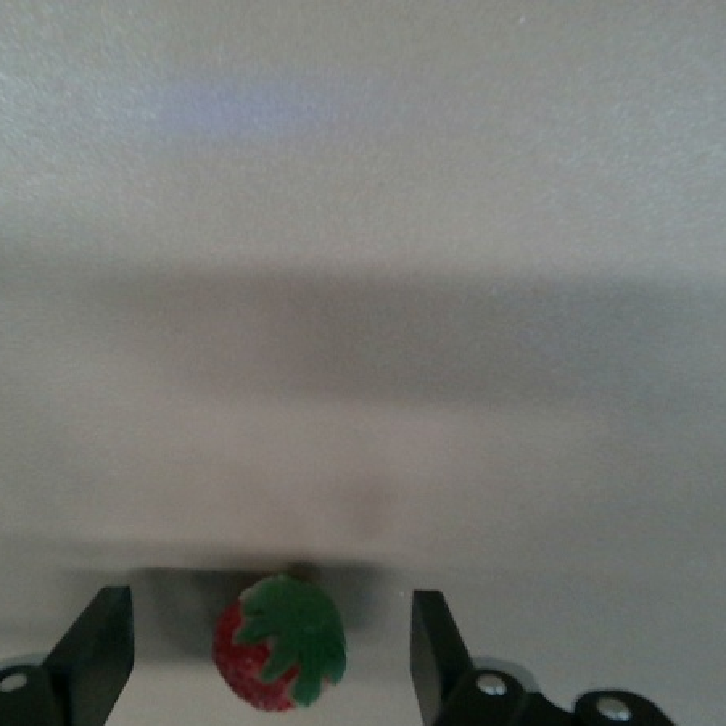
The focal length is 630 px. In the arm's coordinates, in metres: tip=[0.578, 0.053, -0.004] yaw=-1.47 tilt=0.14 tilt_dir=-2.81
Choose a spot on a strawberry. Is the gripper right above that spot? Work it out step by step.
Strawberry: at (279, 639)
Where the gripper would land: (276, 615)
Offset right in the picture ~ 0.001 m
Offset up in the picture ~ 0.006 m (measured parallel to the ground, though from here the point appears below the landing spot)
Picture right, in the arm's axes = (cos(yaw), sin(yaw)) = (cos(-1.47), sin(-1.47)) = (0.101, -0.995)
Picture up, in the arm's axes = (-sin(yaw), cos(yaw)) = (0.995, 0.101)
Move = offset right * picture right + offset up * picture up = 0.001 * (0.101, -0.995) + 0.006 * (0.995, 0.101) = (0.006, 0.000) m
New position = tip + move = (0.578, 0.053) + (0.006, 0.000) = (0.584, 0.053) m
Length of the move = sqrt(0.006**2 + 0.000**2) = 0.006 m
Lined up (within 0.02 m)? 0.006 < 0.02, so yes
